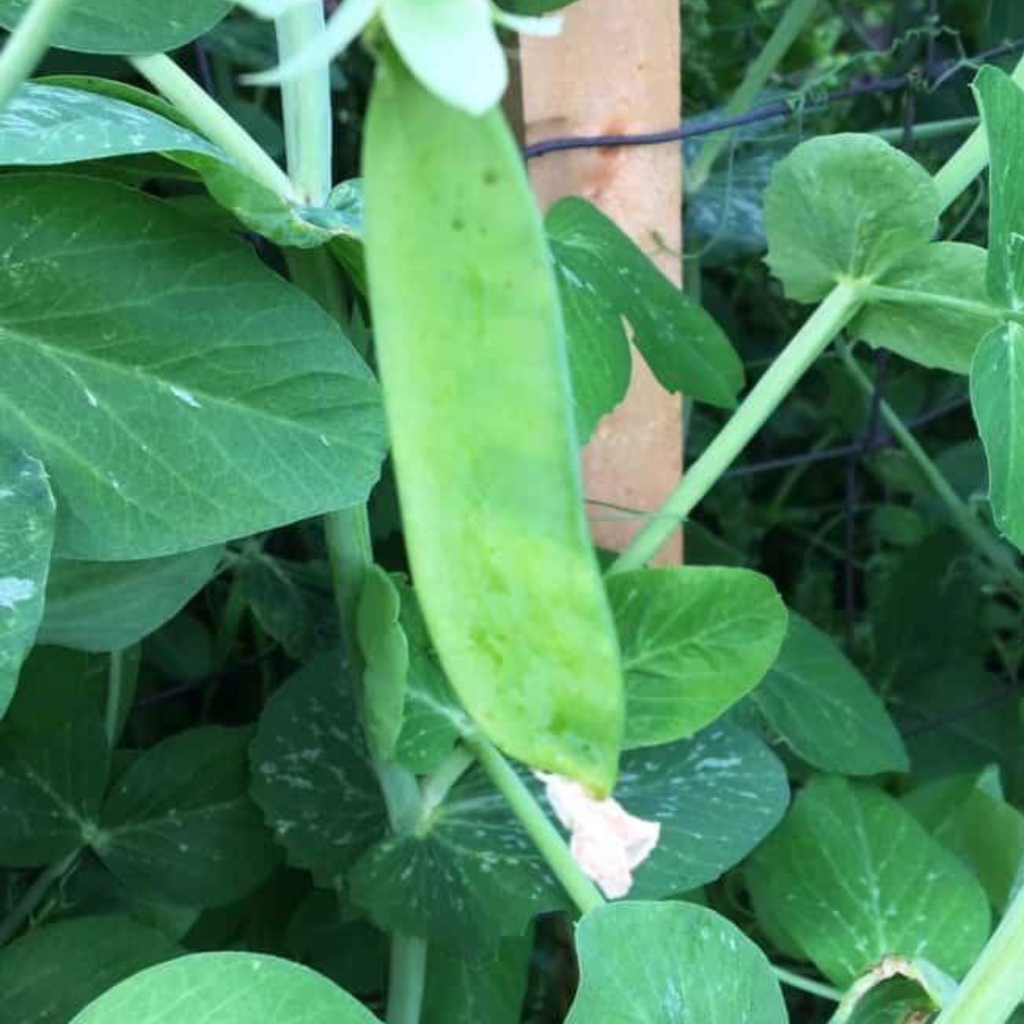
Q: Find the depth of the dried flower remnant seen at x=600, y=834. Measure in millimetres. Digits only.
A: 230
Q: What's the camera's distance to the pea pod seen at x=486, y=431? Measure in millimetres. Digits only.
A: 201
Q: am i right that the point at x=203, y=362 is further from camera than the point at x=578, y=602
Write 1 for yes and 0 for no.
A: 1
